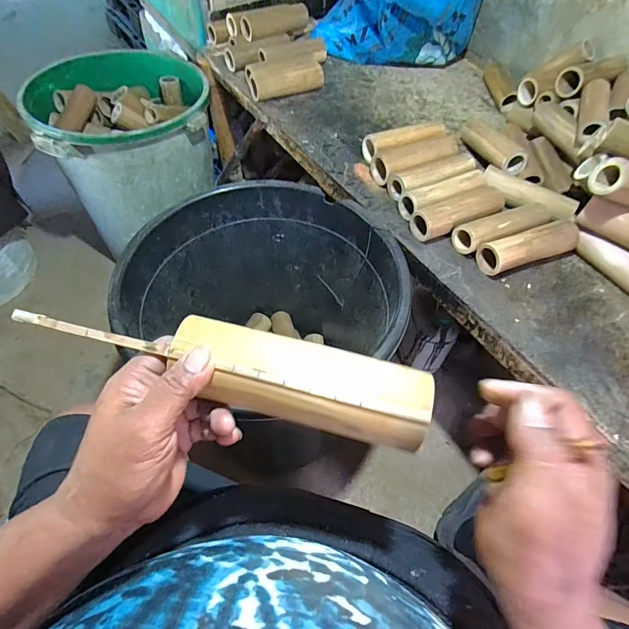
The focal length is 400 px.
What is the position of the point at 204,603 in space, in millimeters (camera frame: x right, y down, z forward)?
(-65, 172, 236)

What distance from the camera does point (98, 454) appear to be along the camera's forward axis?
0.228m

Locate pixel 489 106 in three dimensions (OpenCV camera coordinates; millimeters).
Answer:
(454, -540, 1029)

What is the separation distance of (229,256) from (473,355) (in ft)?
2.266

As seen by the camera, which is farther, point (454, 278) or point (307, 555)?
point (454, 278)

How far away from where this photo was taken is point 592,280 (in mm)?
695

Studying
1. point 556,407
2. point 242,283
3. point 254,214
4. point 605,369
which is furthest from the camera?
point 242,283

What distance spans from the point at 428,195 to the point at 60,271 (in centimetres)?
128.4

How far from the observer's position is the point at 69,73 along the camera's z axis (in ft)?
3.608

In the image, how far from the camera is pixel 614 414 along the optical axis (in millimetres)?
540

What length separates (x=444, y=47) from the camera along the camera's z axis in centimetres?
106.8

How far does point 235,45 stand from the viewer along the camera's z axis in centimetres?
105.9

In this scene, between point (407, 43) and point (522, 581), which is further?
point (407, 43)

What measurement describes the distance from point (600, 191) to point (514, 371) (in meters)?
0.310

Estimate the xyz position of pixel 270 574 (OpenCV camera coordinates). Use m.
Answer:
(-0.028, 0.164, 0.250)

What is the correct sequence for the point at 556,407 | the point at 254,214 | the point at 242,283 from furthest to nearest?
1. the point at 242,283
2. the point at 254,214
3. the point at 556,407

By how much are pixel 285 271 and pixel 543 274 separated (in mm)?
552

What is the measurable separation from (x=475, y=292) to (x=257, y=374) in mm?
503

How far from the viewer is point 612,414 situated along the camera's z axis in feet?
1.769

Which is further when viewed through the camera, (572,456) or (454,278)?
(454,278)

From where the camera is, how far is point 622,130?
0.641 m

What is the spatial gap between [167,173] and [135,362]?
90.7 cm

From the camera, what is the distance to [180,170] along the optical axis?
1064mm
